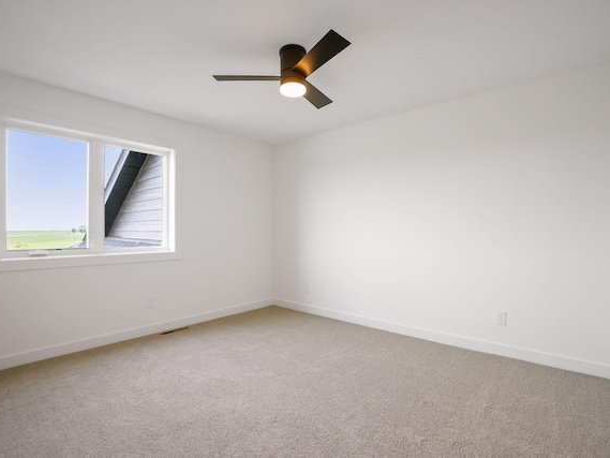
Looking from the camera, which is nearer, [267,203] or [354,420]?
[354,420]

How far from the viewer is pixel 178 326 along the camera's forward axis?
3.87m

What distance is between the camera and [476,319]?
3.14 m

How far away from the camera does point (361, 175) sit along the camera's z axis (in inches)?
158

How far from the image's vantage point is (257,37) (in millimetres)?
2210

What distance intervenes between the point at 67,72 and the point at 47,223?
1.35m

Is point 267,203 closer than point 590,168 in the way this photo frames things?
No

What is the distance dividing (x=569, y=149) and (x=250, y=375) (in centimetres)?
311

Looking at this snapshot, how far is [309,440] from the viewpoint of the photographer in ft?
5.98

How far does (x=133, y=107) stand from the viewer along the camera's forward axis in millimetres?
3511

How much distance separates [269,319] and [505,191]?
2944 millimetres

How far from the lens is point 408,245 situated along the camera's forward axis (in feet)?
11.8

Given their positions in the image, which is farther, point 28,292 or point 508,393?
point 28,292

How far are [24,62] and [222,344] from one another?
9.25 ft

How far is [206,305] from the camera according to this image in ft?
13.7

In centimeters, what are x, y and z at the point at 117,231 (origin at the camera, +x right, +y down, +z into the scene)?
(-200, 2, 364)

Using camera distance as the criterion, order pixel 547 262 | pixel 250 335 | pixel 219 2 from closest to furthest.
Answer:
pixel 219 2
pixel 547 262
pixel 250 335

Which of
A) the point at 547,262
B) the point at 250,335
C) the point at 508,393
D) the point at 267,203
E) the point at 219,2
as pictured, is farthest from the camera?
the point at 267,203

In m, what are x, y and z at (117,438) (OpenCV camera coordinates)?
(-1.02, 1.14, 1.85)

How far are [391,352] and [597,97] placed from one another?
8.72 ft

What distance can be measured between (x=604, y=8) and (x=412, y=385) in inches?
104

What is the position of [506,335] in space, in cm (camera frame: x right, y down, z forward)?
(180, 95, 296)

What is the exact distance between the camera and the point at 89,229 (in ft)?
11.0
